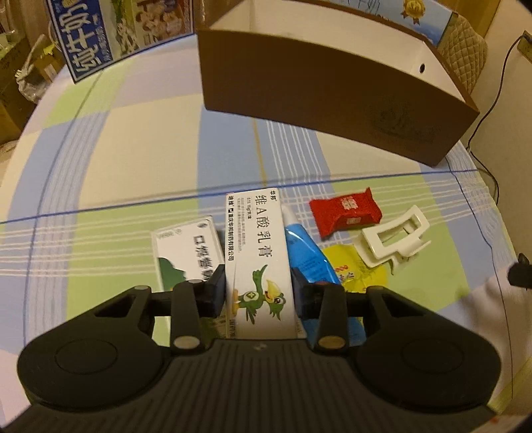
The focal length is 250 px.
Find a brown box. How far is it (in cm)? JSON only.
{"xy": [348, 72], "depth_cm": 21.7}
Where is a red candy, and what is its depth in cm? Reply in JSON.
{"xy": [351, 211], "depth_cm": 22.3}
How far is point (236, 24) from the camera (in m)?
0.316
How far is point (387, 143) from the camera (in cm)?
28.9
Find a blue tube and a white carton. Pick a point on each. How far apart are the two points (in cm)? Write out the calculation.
Blue tube: pixel (305, 256), depth ≈ 20.0 cm
White carton: pixel (259, 301), depth ≈ 12.6 cm
Gap in the image plane ≈ 4.0 cm
Depth gap = 20.0 − 12.6 = 7.4 cm
Distance = √(gap in the image plane² + depth gap²) = √(4.0² + 7.4²) = 8.4 cm
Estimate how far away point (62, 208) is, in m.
0.228
